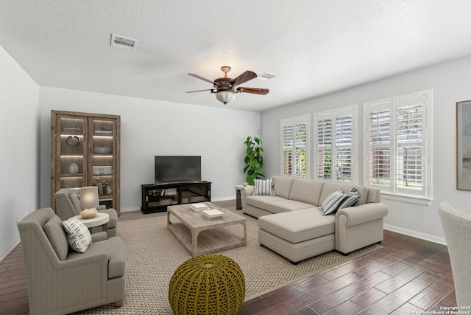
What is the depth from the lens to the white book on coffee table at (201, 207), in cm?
397.9
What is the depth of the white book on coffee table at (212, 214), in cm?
348.6
